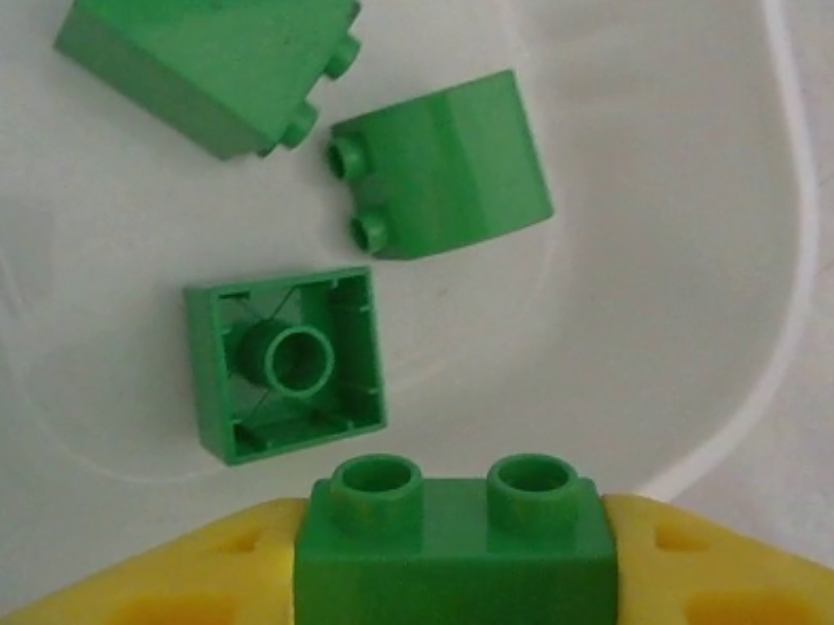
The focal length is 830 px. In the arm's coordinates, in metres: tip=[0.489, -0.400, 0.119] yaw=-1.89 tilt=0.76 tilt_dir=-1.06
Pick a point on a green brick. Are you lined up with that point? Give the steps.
Green brick: pixel (284, 359)
Spot straight below the gripper: (456, 548)
Offset right in the image: about 0.008 m (measured parallel to the ground, though from here the point appears left of the landing spot)
Offset up in the image: about 0.017 m
Image right, in the arm's axes = (cos(yaw), sin(yaw)) = (cos(-1.89), sin(-1.89)) = (-0.314, -0.949)
Image up, in the arm's axes = (-sin(yaw), cos(yaw)) = (0.949, -0.314)
Move = offset right * image right + offset up * image up = 0.008 * (-0.314, -0.949) + 0.017 * (0.949, -0.314) = (0.014, -0.013) m
Goal = tip + move = (0.489, -0.400) + (0.014, -0.013) = (0.503, -0.413) m
Distance to move = sqrt(0.014^2 + (-0.013)^2) = 0.019 m
Lined up (within 0.02 m)? 0.019 < 0.02, so yes
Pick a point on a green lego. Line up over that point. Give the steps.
Green lego: pixel (204, 18)
Spot straight below the gripper: (456, 548)
Offset right in the image: about -0.014 m
Offset up in the image: about 0.073 m
Image right, in the arm's axes = (cos(yaw), sin(yaw)) = (cos(-1.89), sin(-1.89)) = (-0.314, -0.949)
Image up, in the arm's axes = (-sin(yaw), cos(yaw)) = (0.949, -0.314)
Move = offset right * image right + offset up * image up = -0.014 * (-0.314, -0.949) + 0.073 * (0.949, -0.314) = (0.074, -0.010) m
Goal = tip + move = (0.489, -0.400) + (0.074, -0.010) = (0.563, -0.410) m
Distance to move = sqrt(0.074^2 + (-0.010)^2) = 0.075 m
Lined up to begin with (within 0.02 m)? 0.075 >= 0.02, so no
